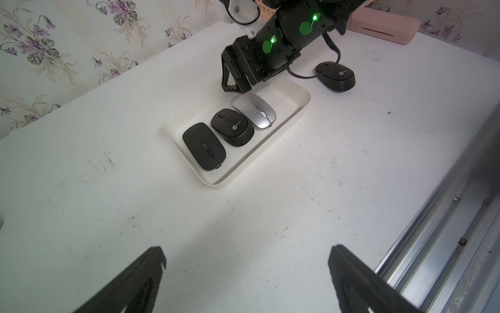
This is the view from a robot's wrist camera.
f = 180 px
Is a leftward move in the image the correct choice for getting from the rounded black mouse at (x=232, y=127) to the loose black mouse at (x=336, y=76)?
no

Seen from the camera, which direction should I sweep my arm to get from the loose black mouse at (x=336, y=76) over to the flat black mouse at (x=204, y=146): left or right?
left

